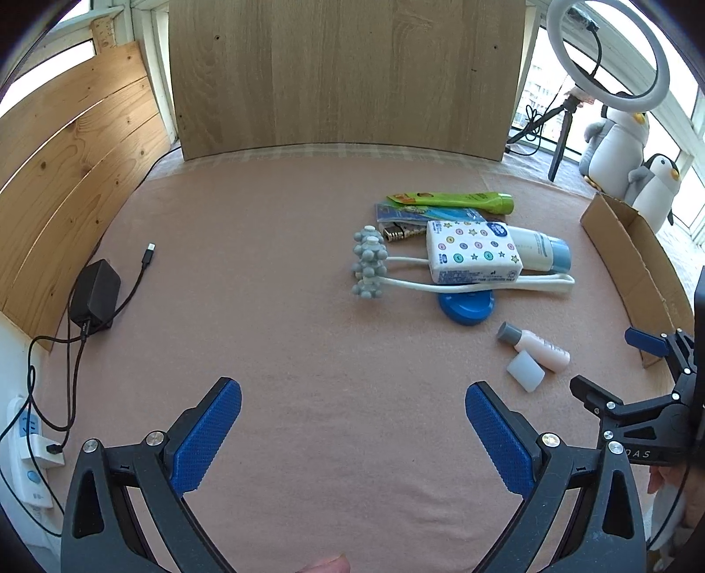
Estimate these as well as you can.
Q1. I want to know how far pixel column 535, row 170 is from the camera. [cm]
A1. around 41.5 centimetres

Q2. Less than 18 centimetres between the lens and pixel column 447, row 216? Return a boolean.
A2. false

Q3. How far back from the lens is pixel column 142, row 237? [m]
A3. around 0.280 metres

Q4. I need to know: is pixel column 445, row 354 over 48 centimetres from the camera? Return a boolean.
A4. false

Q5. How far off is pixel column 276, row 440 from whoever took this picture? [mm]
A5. around 172 millimetres

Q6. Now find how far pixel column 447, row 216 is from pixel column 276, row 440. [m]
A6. around 0.263 metres

